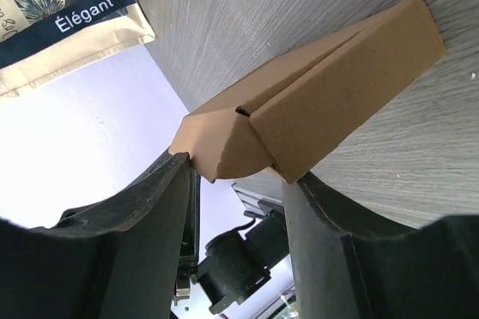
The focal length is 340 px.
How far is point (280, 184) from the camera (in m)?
0.44
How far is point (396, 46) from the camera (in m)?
0.12
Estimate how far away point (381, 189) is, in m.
0.23
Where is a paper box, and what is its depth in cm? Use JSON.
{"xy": [290, 111], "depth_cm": 11.4}
